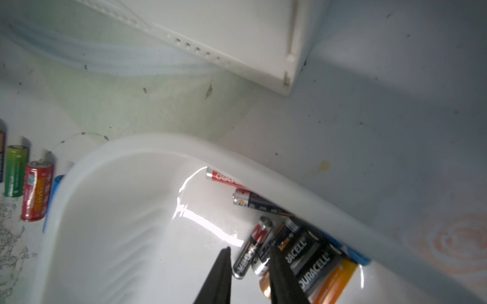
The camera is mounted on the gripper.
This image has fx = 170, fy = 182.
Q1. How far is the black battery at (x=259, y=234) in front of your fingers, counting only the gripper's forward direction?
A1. About 1.5 centimetres along the axis.

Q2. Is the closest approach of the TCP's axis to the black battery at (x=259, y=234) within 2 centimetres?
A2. Yes.

